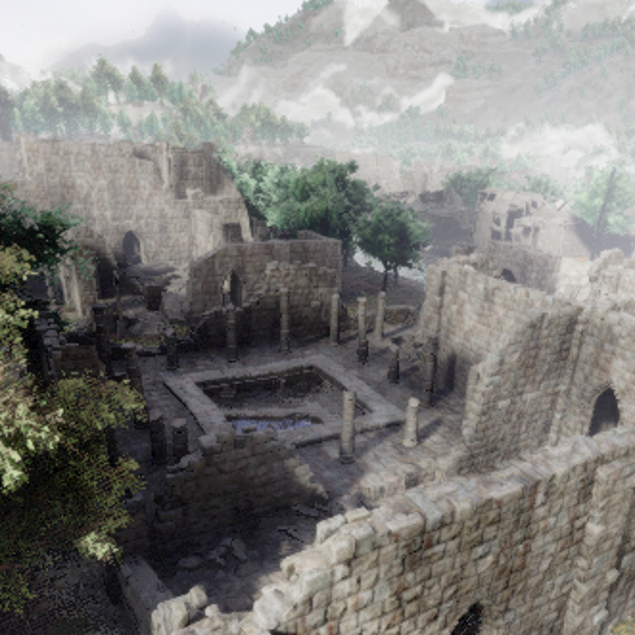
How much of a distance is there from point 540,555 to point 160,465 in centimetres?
1752

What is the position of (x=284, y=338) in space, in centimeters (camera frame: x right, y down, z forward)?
(-184, 155, 3940)

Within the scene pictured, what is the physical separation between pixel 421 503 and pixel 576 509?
4.63 meters

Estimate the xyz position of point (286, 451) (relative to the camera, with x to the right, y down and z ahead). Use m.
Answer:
(-1.00, 4.67, 21.00)

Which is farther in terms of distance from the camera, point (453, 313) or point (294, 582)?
point (453, 313)

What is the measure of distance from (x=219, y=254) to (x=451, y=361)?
2399cm

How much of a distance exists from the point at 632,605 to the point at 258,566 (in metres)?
11.9

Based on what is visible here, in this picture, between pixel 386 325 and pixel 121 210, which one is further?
pixel 121 210

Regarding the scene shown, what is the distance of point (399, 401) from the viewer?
32.8 metres

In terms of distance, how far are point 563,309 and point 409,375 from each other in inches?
507

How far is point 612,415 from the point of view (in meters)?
29.6

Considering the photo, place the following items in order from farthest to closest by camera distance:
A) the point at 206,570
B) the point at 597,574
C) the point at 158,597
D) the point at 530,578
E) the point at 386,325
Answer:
1. the point at 386,325
2. the point at 206,570
3. the point at 158,597
4. the point at 597,574
5. the point at 530,578

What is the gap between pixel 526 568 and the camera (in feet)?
42.6

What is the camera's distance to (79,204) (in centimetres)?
6570

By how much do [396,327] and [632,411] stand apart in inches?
927

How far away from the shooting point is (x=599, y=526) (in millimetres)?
13396

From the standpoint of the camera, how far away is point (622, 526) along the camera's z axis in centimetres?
1402

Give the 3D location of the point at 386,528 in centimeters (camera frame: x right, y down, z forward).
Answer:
(125, 384, 1064)

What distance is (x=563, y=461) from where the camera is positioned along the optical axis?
12834 mm

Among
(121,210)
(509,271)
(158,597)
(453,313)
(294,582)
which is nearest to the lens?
(294,582)

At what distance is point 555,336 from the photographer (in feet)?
84.0

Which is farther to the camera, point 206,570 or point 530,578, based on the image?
point 206,570

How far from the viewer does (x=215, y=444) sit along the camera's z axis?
19611 millimetres
